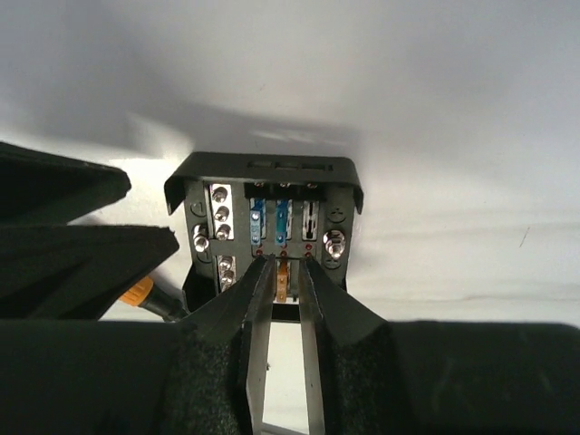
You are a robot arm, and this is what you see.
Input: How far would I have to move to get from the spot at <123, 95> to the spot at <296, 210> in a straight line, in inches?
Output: About 3.9in.
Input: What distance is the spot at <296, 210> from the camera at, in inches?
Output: About 6.5in.
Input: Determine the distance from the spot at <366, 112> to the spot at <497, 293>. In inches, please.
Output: About 5.6in.
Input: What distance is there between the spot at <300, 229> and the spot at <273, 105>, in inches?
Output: About 2.4in.
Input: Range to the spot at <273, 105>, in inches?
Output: About 6.6in.
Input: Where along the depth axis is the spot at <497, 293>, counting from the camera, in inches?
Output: About 8.6in.
